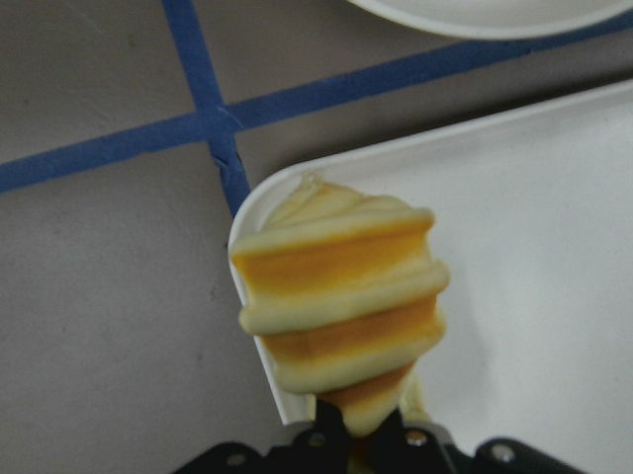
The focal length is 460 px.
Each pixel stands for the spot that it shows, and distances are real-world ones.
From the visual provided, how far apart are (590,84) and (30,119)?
0.663 ft

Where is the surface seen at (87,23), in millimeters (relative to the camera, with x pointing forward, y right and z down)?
(152, -77, -71)

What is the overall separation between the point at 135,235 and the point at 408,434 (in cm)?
12.2

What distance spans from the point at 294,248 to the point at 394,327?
0.034 metres

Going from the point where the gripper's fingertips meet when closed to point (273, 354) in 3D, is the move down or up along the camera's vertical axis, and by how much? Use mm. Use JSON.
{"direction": "up", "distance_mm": 26}

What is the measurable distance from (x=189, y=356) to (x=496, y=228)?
137 mm

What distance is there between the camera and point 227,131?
0.545 feet

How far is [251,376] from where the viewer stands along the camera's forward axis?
0.658 ft

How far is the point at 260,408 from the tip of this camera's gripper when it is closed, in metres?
0.063

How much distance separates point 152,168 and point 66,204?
36mm

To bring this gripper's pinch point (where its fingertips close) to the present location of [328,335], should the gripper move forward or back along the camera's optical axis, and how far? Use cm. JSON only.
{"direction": "back", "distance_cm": 4.2}

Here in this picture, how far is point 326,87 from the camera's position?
16.3 centimetres

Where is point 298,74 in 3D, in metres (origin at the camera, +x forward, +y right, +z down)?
(0.161, -0.007, -0.057)

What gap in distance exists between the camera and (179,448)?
211 mm

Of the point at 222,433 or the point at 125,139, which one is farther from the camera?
the point at 222,433

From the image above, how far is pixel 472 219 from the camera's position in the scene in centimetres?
18.1

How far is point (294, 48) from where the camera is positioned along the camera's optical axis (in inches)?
6.24

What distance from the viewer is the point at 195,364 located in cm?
19.7

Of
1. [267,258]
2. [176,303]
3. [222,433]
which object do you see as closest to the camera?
[267,258]

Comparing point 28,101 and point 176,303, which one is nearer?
point 28,101

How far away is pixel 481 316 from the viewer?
7.69 inches

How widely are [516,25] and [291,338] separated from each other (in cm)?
11.2

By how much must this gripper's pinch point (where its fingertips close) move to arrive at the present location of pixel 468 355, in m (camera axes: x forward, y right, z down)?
(0.041, 0.054, -0.005)

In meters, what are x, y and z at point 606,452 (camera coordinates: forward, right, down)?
(0.225, 0.142, 0.107)

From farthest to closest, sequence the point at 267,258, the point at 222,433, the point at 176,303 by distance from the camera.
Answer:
the point at 222,433 → the point at 176,303 → the point at 267,258

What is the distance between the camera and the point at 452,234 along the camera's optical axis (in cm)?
18.3

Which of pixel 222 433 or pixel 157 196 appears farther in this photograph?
pixel 222 433
